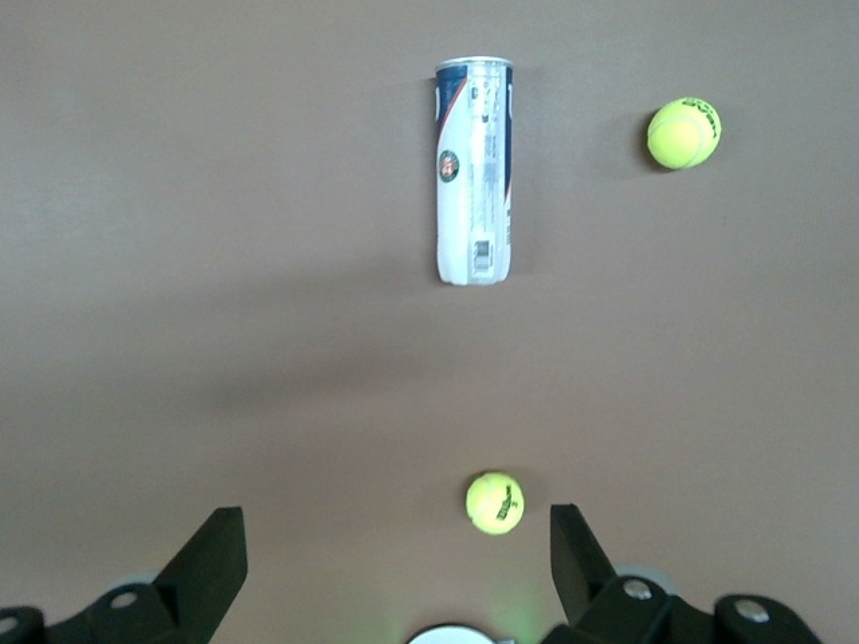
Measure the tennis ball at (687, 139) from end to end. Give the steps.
True size ≈ 6.6 cm
Endpoints: (669, 103), (699, 163)
Size in the image = √((699 − 669)² + (163 − 103)²) = 67 px
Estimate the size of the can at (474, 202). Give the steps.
True size ≈ 21.2 cm
Endpoints: (474, 57), (474, 283)
Size in the image = 283 − 57 = 226 px
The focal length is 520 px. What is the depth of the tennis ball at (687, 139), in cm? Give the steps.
Distance = focal length × true size / size in the image = 520 × 6.6 / 67 = 51.2 cm
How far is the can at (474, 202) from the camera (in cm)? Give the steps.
Distance = focal length × true size / size in the image = 520 × 21.2 / 226 = 48.8 cm
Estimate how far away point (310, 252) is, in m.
0.58
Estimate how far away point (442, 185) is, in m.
0.52
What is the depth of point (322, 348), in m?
0.60
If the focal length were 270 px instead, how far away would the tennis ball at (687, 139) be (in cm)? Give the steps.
Distance = focal length × true size / size in the image = 270 × 6.6 / 67 = 26.6 cm
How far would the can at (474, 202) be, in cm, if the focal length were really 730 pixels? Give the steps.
Distance = focal length × true size / size in the image = 730 × 21.2 / 226 = 68.5 cm
